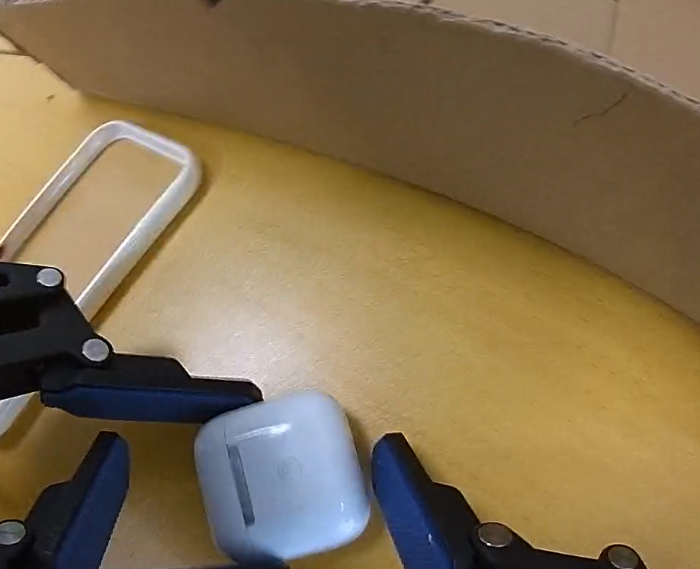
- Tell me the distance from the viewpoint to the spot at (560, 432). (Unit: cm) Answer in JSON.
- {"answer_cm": 11.5}
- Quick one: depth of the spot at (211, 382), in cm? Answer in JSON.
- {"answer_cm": 11.7}
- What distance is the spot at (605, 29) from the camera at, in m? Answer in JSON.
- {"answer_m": 0.168}
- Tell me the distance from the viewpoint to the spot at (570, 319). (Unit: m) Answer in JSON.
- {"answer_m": 0.127}
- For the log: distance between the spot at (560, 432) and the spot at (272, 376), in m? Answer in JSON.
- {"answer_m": 0.084}
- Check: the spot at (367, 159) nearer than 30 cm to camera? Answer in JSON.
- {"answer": true}
